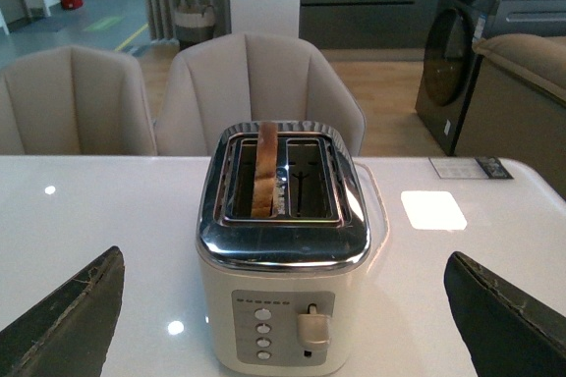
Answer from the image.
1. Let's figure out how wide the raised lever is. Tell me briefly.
Maybe 2.5 cm.
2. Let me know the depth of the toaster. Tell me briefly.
About 30.4 cm.
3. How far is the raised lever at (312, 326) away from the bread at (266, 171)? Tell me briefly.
Straight line: 14.1 cm.
